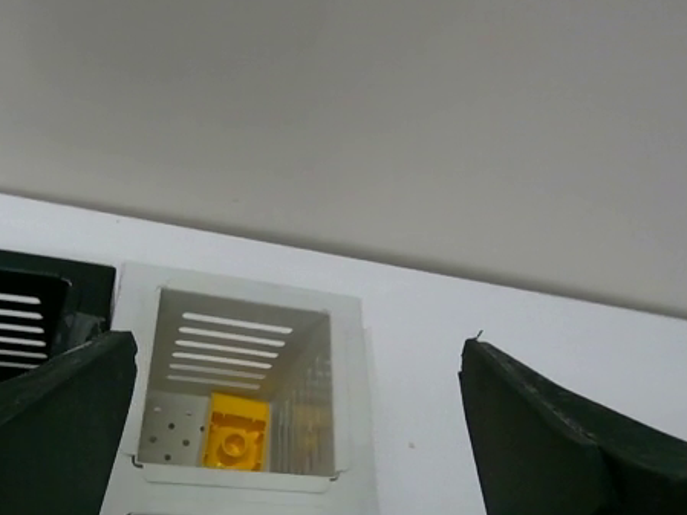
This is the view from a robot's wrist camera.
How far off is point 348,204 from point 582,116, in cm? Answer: 15.8
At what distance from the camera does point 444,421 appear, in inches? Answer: 16.0
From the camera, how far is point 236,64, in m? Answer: 0.332
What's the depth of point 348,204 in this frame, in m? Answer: 0.426
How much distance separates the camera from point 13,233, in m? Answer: 0.383
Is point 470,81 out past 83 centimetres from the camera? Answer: No.
